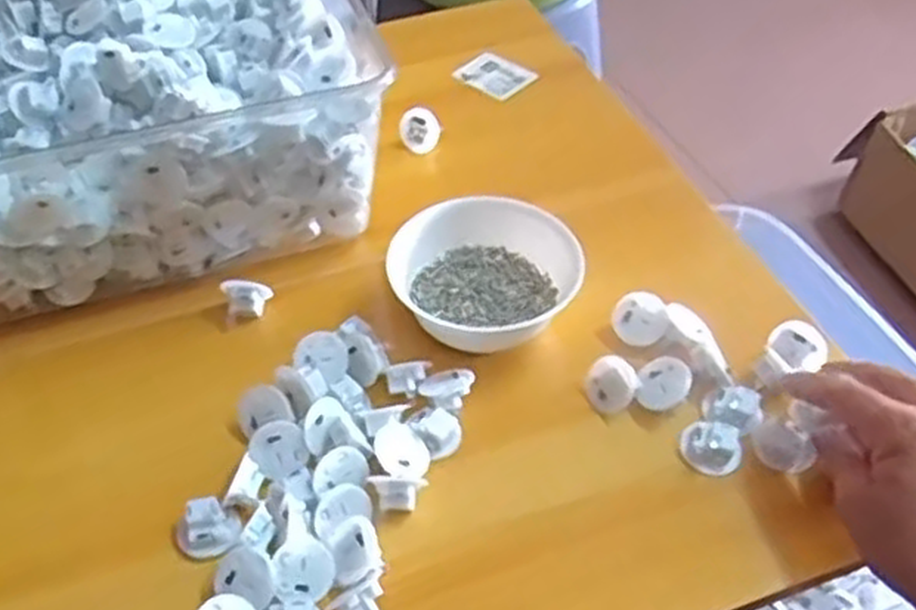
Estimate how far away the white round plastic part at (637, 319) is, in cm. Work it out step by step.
Edge pixels: (611, 319), (669, 319)
Actual size ≈ 3.7 cm
Size in pixels = 669 − 611 = 58 px
Focal length ≈ 920 px
Distance from the camera = focal length × actual size / size in pixels = 920 × 3.7 / 58 = 58.7 cm
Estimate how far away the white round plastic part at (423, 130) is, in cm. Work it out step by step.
Edge pixels: (420, 106), (420, 155)
Actual size ≈ 3.8 cm
Size in pixels = 155 − 106 = 49 px
Distance from the camera = focal length × actual size / size in pixels = 920 × 3.8 / 49 = 71.3 cm
